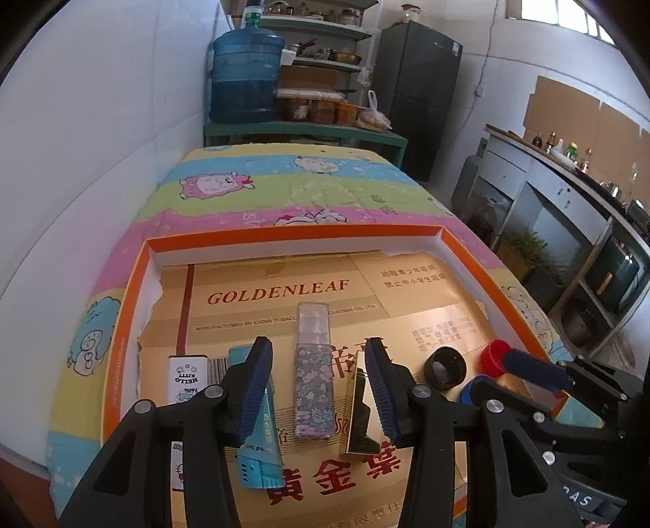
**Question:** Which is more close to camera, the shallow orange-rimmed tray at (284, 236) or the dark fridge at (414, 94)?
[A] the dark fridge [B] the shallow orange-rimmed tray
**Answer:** [B]

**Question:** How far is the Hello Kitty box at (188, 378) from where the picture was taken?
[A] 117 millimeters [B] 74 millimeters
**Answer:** [A]

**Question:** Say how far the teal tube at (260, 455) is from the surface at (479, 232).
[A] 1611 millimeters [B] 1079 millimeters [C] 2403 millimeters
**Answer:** [A]

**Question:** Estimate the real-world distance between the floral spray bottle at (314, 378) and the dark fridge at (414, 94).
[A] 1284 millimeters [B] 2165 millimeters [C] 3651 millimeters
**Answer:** [B]

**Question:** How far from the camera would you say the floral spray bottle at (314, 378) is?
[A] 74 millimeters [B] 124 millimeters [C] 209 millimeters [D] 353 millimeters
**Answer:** [B]

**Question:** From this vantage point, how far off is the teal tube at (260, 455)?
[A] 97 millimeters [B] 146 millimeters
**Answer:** [A]

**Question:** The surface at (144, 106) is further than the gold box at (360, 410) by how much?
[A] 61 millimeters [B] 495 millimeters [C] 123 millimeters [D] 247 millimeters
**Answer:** [C]

